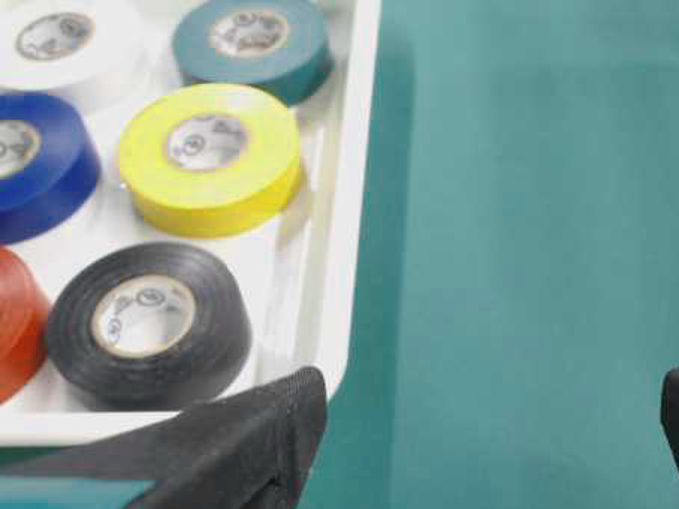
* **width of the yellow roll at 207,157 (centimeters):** 7.2
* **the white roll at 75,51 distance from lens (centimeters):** 42.8
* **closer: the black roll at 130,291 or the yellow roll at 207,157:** black roll
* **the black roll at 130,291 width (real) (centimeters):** 6.9
